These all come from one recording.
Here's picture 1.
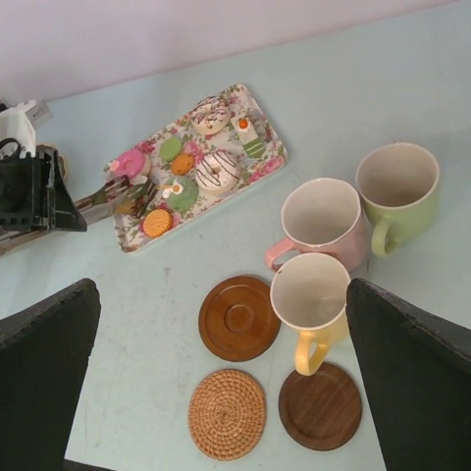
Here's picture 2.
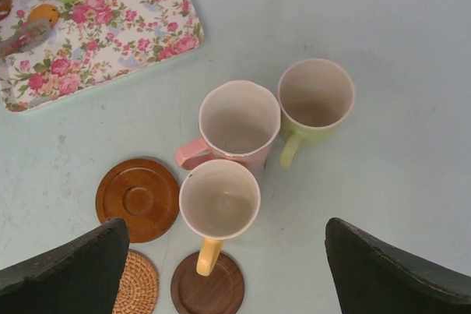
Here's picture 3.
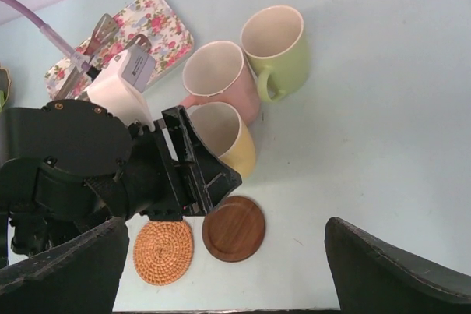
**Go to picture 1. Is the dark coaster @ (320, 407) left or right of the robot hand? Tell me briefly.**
Right!

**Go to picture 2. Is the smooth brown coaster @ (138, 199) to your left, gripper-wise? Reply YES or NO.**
YES

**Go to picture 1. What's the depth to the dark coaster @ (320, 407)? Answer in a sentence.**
Its depth is about 17.8 in.

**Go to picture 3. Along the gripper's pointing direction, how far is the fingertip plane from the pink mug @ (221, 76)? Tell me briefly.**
About 12.7 in, forward only.

